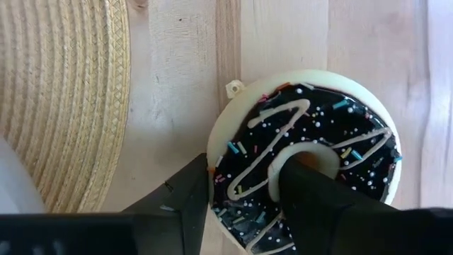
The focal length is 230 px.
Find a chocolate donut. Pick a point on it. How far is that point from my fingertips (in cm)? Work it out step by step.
Where the fingertips would meet: at (247, 167), depth ≈ 10.9 cm
Chocolate donut: at (310, 117), depth ≈ 8.6 cm
Ahead = object depth − fingertip depth = 8.6 − 10.9 = -2.3 cm
Right of the fingertips ≈ 2.1 cm
Down from the fingertips ≈ -2.2 cm
Total distance = √(ahead² + right² + down²) = √((-2.3)² + 2.1² + (-2.2)²) = 3.8 cm
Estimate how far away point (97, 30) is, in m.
0.10
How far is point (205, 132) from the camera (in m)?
0.11
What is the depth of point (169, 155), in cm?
11.4
